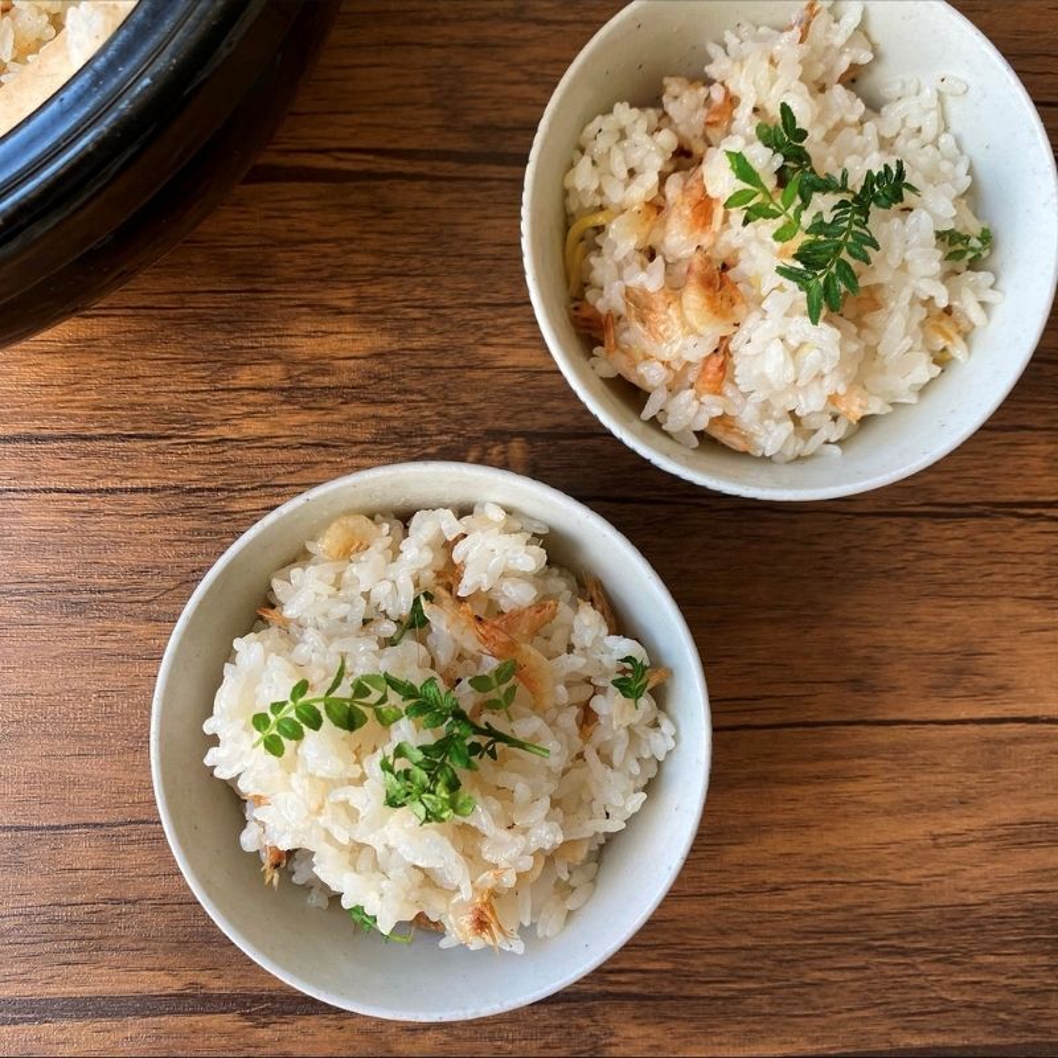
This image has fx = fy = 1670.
the white ceramic bowl near (x=329, y=931) camera distance	364 mm.
straight-line distance the white ceramic bowl near (x=329, y=931) to the bowl rim near (x=169, y=675)	67 mm.
the bowl of cooked rice near (x=429, y=741) camera distance	337 mm.
depth of the bowl rim near (x=169, y=675)	348 mm.
